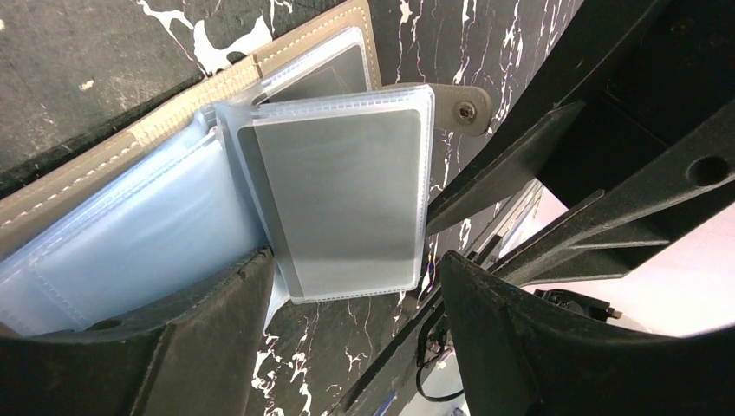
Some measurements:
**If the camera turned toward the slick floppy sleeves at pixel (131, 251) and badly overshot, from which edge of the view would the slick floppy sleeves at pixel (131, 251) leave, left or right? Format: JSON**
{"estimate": "right"}

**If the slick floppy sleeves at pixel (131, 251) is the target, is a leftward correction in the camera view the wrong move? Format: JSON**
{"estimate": "no"}

